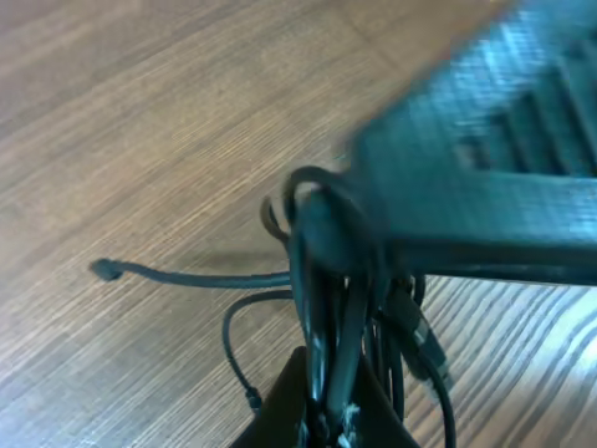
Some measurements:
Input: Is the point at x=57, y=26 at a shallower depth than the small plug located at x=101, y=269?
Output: no
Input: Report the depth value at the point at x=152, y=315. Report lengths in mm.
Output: roughly 267 mm
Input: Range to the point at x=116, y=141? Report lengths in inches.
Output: roughly 12.4 in
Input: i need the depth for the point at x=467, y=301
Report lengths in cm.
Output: roughly 27.2 cm
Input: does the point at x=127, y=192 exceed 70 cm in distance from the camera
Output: no
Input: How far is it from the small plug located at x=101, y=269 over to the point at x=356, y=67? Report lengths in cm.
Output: roughly 25.7 cm
